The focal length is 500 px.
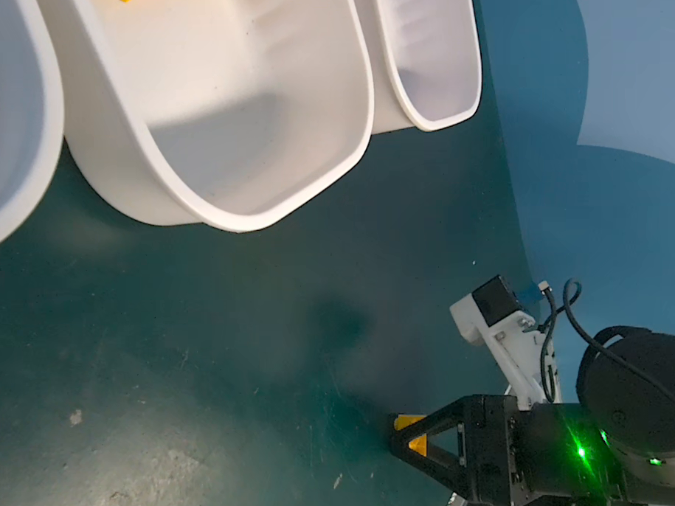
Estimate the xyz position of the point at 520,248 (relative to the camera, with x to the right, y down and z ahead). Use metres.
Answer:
(0.244, -0.003, 0.676)

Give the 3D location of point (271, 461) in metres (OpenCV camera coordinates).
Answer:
(-0.038, 0.113, 0.280)

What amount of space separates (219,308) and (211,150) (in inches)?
3.04

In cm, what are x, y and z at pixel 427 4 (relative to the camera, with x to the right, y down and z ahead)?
(7.3, -19.0, 42.5)

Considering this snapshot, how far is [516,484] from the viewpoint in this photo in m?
0.312

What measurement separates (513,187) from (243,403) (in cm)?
54.5

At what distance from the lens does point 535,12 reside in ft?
2.043

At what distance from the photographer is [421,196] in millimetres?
457

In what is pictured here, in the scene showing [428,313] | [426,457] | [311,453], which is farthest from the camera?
[428,313]

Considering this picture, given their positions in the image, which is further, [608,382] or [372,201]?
[372,201]

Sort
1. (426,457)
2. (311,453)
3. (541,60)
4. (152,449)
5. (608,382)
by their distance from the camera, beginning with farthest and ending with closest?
(541,60)
(426,457)
(311,453)
(608,382)
(152,449)

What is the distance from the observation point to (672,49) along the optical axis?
1.883ft

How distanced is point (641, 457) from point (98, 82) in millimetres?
275

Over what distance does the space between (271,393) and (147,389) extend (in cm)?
8.1

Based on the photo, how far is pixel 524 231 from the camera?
2.338 ft

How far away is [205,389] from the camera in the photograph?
0.814 feet

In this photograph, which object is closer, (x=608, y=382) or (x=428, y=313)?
(x=608, y=382)

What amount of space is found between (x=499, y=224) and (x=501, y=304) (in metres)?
0.275

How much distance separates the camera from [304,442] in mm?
304

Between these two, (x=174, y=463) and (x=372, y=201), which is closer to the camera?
(x=174, y=463)

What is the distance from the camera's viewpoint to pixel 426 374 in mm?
436

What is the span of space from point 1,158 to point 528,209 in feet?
2.180

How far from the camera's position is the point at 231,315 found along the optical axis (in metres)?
0.266
